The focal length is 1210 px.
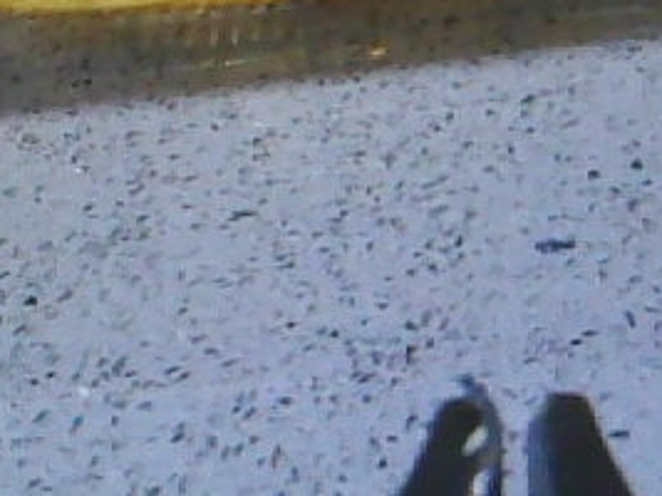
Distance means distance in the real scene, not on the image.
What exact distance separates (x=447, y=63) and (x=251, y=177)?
45mm

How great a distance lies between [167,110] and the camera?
0.786ft

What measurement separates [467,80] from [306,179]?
0.037 metres

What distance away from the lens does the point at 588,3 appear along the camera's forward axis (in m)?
0.237

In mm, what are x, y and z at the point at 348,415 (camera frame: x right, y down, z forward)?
(3, 23, 174)

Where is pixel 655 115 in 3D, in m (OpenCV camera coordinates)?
(0.057, -0.023, 0.207)

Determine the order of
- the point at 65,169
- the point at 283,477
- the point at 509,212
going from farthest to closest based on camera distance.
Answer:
the point at 65,169 → the point at 509,212 → the point at 283,477

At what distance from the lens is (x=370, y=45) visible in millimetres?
242

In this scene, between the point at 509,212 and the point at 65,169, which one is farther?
the point at 65,169

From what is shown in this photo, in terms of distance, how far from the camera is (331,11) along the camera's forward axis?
0.833 feet

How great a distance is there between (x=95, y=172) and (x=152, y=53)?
0.038 m

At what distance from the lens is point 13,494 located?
178 millimetres

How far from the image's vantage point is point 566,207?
195 millimetres

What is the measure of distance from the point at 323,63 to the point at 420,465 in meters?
0.151

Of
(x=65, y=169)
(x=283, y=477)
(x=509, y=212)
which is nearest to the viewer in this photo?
(x=283, y=477)

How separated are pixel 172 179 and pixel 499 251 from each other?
0.064 meters

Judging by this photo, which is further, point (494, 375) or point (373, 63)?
point (373, 63)

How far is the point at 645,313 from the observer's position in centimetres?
17.6

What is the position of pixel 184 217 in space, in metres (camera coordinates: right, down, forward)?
(-0.025, -0.006, 0.215)

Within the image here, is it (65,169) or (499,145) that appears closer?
(499,145)

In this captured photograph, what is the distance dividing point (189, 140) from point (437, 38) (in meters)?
0.052

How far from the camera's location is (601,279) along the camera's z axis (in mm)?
182

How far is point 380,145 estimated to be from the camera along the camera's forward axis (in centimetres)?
21.8
